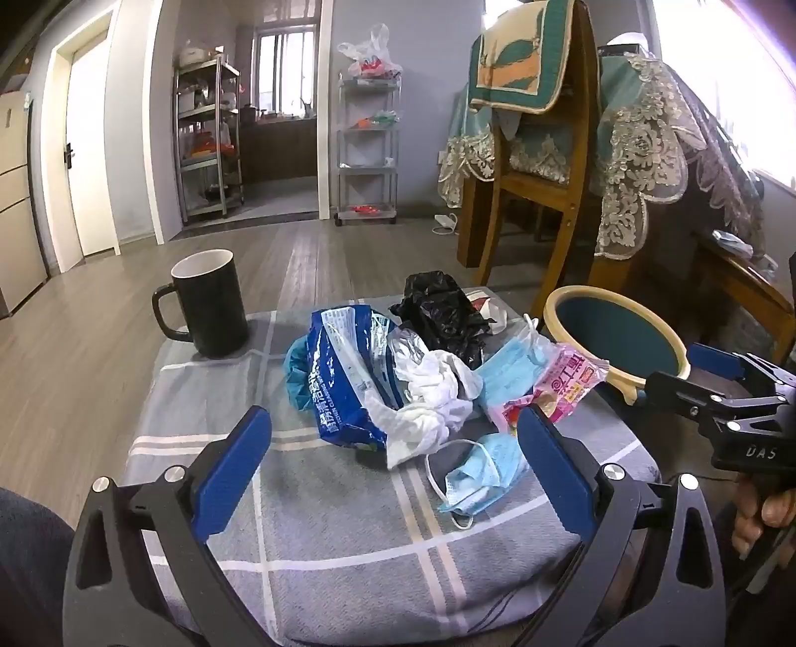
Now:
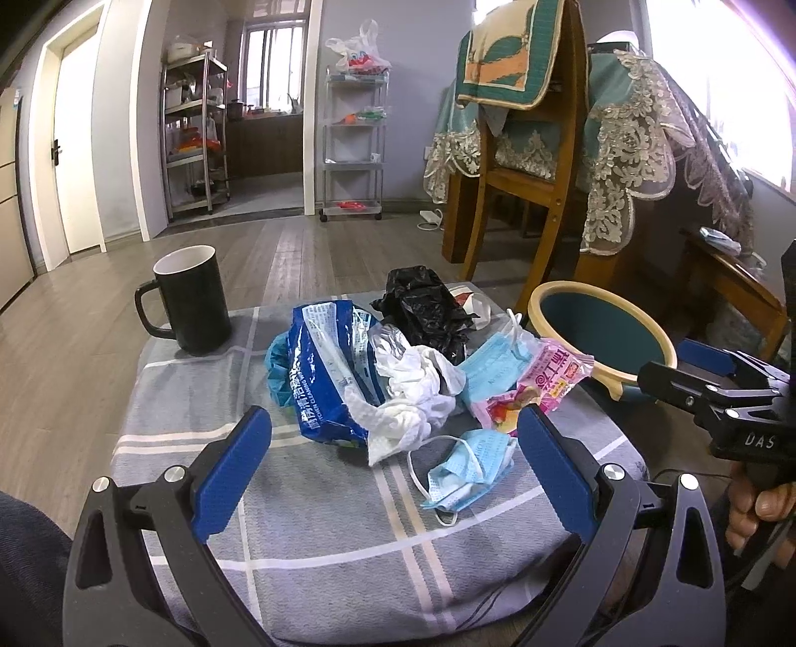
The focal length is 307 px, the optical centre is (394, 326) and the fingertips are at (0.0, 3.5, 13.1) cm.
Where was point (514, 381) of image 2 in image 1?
[530, 386]
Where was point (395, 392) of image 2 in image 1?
[414, 397]
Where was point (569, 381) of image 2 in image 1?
[585, 386]
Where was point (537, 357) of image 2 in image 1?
[553, 362]
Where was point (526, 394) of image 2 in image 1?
[541, 399]
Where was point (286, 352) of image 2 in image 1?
[305, 356]
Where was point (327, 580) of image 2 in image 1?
[342, 582]
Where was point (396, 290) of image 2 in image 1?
[414, 295]
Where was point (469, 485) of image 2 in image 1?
[486, 489]
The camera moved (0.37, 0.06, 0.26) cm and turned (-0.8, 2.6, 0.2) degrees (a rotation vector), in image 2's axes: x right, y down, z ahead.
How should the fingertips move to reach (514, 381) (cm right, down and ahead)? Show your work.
Same point in image 1: (530, 386)
Lens distortion: small
With the camera's turn undone = (530, 386) rotated by (0.8, -2.6, -0.2) degrees = (514, 380)
Shift in y = 380 - 381 = -1 px, too small to triangulate
Depth by eye ≈ 26.2 cm
Right of the camera ≈ 11.0 cm
Down from the camera ≈ 5.1 cm
Offset = (right, down, depth) - fingertips = (11.0, 5.1, 26.2) - (0.0, 3.5, 13.1) = (11.0, 1.6, 13.1) cm
Between the fingers? no
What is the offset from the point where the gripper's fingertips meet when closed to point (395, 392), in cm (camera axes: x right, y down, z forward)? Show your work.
Same point in image 1: (414, 397)
Lens distortion: small
With the camera's turn undone = (414, 397) rotated by (0.8, -2.6, -0.2) degrees = (400, 392)
Shift in x = 400 - 395 = 5 px, too small to triangulate
Depth by eye ≈ 22.1 cm
Right of the camera ≈ 0.1 cm
Down from the camera ≈ 4.9 cm
Offset = (right, down, depth) - fingertips = (0.1, 4.9, 22.1) - (0.0, 3.5, 13.1) = (0.1, 1.4, 9.0) cm
Between the fingers? no
